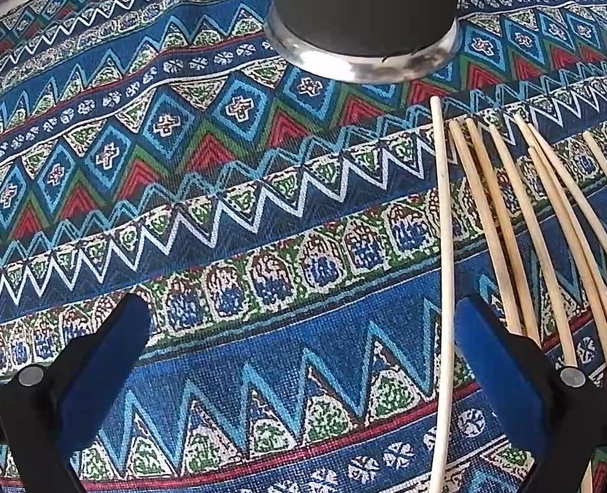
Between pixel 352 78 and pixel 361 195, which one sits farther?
pixel 352 78

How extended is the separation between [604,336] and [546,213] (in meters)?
0.06

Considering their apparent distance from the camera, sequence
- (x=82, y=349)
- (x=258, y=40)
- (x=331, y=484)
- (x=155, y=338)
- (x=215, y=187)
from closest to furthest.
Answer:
(x=82, y=349)
(x=331, y=484)
(x=155, y=338)
(x=215, y=187)
(x=258, y=40)

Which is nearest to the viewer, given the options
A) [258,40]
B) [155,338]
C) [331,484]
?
[331,484]

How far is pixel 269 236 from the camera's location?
0.15 m

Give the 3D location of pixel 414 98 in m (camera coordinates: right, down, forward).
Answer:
(0.055, -0.071, 0.170)

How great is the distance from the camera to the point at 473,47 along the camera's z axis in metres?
0.18

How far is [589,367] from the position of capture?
0.395ft

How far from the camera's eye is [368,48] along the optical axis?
16.4 cm

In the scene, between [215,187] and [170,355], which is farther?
[215,187]

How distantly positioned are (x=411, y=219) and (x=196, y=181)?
0.305 feet

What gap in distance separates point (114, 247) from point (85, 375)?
0.09 metres

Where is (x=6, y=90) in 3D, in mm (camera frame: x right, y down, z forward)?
(-227, -108, 203)

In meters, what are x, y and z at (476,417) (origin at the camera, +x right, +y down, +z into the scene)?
(0.064, 0.066, 0.121)

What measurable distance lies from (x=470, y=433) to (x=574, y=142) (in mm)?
151

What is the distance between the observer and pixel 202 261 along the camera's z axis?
149mm

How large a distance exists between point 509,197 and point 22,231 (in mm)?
240

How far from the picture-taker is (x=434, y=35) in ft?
0.54

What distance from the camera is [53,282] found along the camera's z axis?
150mm

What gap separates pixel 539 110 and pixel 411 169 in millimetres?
86

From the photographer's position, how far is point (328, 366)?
132mm

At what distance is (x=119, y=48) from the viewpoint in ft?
0.67

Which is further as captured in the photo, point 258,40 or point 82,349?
point 258,40
